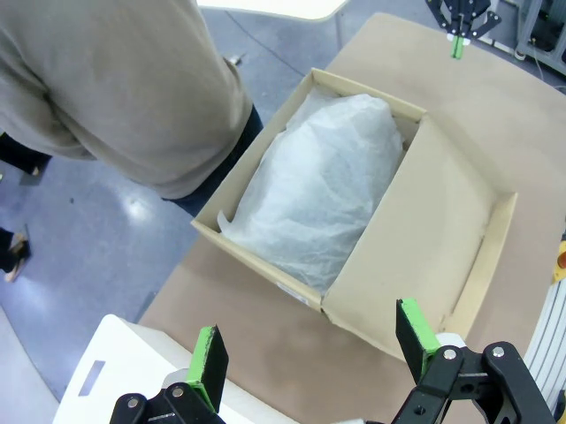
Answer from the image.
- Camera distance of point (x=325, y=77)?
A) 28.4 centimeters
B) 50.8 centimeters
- B)
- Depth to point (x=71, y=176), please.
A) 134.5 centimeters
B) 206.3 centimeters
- B)
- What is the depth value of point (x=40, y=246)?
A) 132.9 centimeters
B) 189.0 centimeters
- B)
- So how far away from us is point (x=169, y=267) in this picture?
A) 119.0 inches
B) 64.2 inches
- B)
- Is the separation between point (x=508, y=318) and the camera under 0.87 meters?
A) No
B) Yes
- B)
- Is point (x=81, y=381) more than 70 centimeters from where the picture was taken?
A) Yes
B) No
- B)
